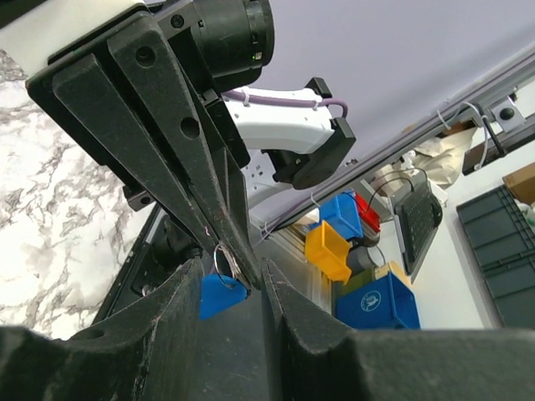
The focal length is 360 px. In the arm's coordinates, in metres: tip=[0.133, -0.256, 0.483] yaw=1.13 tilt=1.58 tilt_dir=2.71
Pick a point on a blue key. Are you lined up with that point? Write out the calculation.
Blue key: pixel (218, 296)
Spot straight below the gripper: (217, 276)
Error right in the image ≈ 0.006 m
Error up in the image ≈ -0.005 m
Image right, in the arm's axes = (cos(yaw), sin(yaw)) = (cos(1.13), sin(1.13)) = (0.427, 0.904)
Image up, in the arm's axes = (-sin(yaw), cos(yaw)) = (-0.904, 0.427)
Move = error right × image right + error up × image up = 0.006 × (0.427, 0.904) + (-0.005) × (-0.904, 0.427) = (0.007, 0.003) m
New position = tip + move = (0.133, -0.256) + (0.007, 0.003) = (0.140, -0.253) m
Length of the move = √(0.007² + 0.003²) = 0.008 m
Lined up (within 0.02 m)? 0.008 < 0.02, so yes
